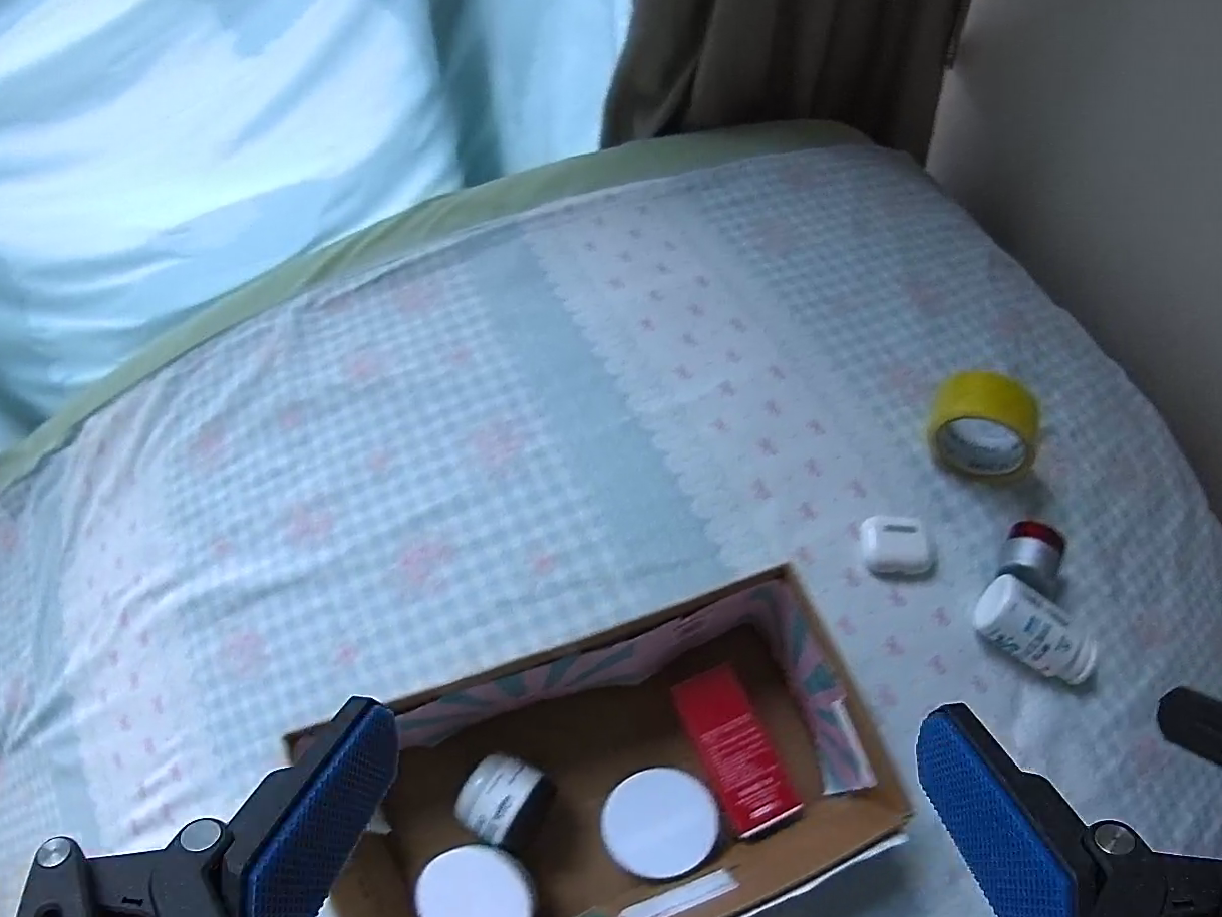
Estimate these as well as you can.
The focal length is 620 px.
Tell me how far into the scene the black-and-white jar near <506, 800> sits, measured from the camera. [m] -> I'd estimate 0.331 m.
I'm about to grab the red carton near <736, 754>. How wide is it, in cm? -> It measures about 4.5 cm.
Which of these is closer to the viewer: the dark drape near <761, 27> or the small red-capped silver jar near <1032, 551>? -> the small red-capped silver jar
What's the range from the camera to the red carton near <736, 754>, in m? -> I'd estimate 0.361 m.
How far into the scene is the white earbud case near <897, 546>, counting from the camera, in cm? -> About 44.5 cm from the camera.
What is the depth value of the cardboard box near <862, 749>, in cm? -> About 32.5 cm from the camera.
